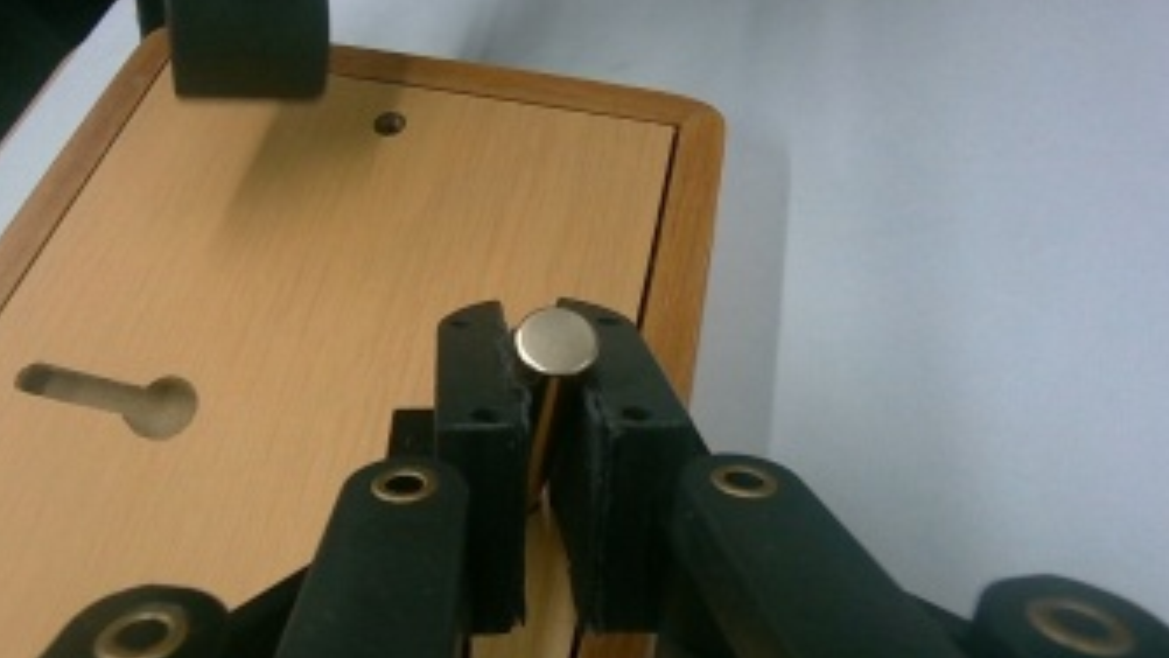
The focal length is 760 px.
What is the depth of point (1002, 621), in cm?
6.1
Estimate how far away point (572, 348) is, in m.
0.094
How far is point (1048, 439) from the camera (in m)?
0.105
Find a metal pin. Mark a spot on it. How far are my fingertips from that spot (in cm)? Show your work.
Where the fingertips would meet: at (516, 376), depth ~ 10.8 cm
Metal pin: at (554, 341), depth ~ 9.5 cm
Ahead = object depth - fingertip depth = 9.5 - 10.8 = -1.3 cm
Right of the fingertips ~ 0.4 cm
Down from the fingertips ~ -0.4 cm
Total distance = sqrt(ahead**2 + right**2 + down**2) = sqrt((-1.3)**2 + 0.4**2 + (-0.4)**2) = 1.4 cm
